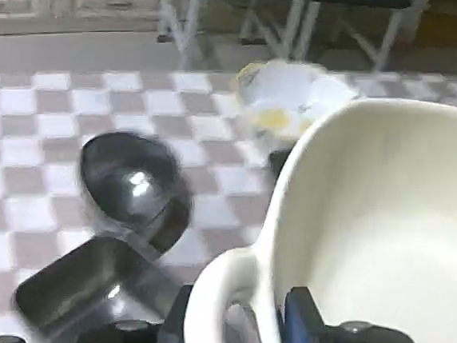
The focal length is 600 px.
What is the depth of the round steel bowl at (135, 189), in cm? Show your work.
Physical size ≈ 10.4 cm
Opposite edges: (80, 166), (190, 208)
Size in the image = sqrt((190 - 80)^2 + (208 - 166)^2) = 118 px
Depth = focal length * physical size / size in the image = 600 * 10.4 / 118 = 52.9 cm
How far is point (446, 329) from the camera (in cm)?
19.4
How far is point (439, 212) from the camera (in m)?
0.217
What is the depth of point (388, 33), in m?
2.131
